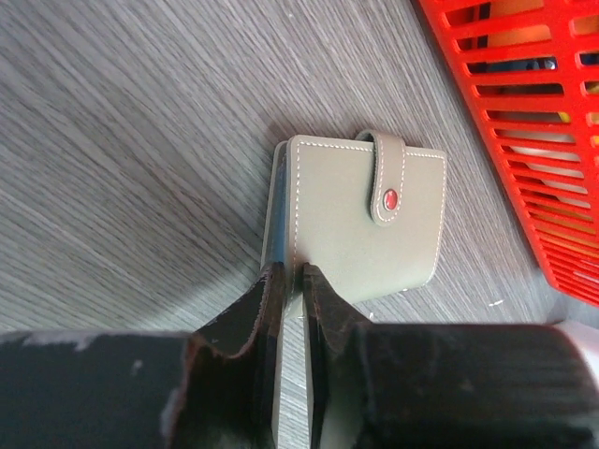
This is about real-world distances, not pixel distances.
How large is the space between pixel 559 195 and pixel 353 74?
0.148m

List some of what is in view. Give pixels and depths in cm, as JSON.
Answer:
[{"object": "strap", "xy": [386, 178], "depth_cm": 16.4}, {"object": "closed card holder", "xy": [360, 220], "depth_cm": 16.3}, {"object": "red basket", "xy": [524, 140], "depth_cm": 19.6}]

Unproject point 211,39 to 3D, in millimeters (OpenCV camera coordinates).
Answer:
(-31, -65, 128)

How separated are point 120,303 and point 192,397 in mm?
112

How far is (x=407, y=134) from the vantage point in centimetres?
19.8

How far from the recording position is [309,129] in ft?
0.526

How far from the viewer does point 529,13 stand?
0.447ft

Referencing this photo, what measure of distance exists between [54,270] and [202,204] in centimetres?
5.2

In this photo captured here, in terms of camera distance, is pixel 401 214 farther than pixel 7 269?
Yes

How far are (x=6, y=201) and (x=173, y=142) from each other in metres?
0.052

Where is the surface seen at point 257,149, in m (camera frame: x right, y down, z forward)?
(-0.017, -0.031, 0.148)

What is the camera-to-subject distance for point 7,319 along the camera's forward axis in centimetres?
11.1

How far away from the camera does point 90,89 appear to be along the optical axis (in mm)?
110

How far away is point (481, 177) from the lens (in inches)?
9.90

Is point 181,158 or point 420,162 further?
point 420,162

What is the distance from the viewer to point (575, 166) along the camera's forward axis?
0.615ft

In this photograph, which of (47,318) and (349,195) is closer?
(47,318)

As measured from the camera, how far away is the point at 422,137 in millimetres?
206
